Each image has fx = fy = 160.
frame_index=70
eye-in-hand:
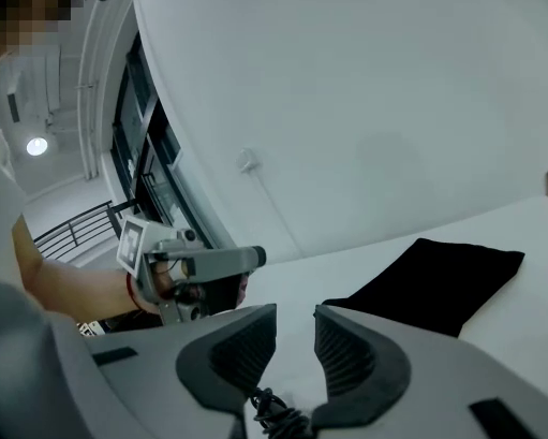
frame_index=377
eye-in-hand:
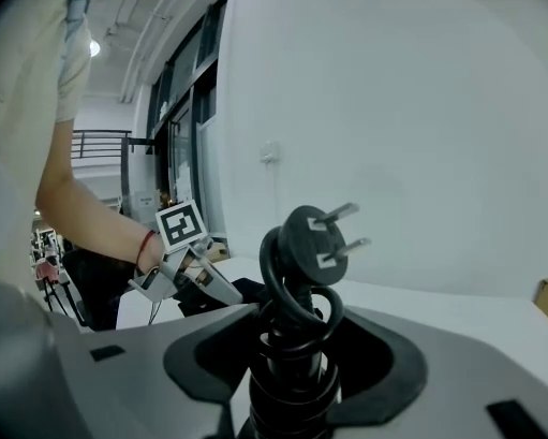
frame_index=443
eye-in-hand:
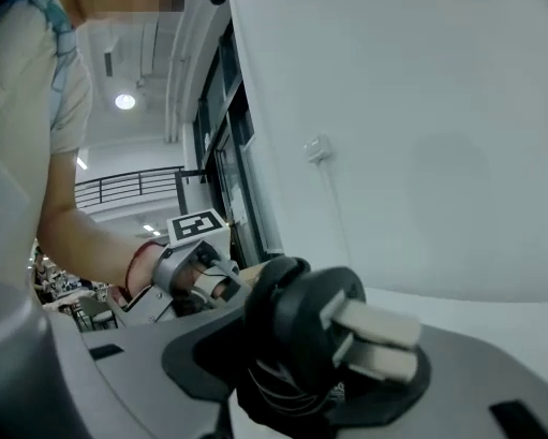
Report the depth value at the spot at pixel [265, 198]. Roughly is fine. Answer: around 162 cm
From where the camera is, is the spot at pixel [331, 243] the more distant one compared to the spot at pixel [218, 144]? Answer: no
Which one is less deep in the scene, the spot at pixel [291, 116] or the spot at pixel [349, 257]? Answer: the spot at pixel [349, 257]
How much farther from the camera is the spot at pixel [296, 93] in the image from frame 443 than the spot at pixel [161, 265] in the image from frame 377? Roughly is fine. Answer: 39 cm
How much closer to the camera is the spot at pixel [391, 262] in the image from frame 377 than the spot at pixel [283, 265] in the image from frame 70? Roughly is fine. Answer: 29 cm
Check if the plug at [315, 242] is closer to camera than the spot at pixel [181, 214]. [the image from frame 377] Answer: yes
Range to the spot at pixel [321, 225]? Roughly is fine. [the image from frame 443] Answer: around 63 cm
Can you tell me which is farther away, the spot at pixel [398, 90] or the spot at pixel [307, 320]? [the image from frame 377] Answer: the spot at pixel [398, 90]
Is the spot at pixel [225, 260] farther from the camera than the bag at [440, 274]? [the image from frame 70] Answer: no
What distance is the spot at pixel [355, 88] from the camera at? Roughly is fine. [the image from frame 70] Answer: around 39 cm
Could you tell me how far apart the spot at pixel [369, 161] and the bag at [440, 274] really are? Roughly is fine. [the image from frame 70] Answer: around 38 cm
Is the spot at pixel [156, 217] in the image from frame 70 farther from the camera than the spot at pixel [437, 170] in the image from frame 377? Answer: yes
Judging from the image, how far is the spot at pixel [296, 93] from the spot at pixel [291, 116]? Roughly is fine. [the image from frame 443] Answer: around 10 cm
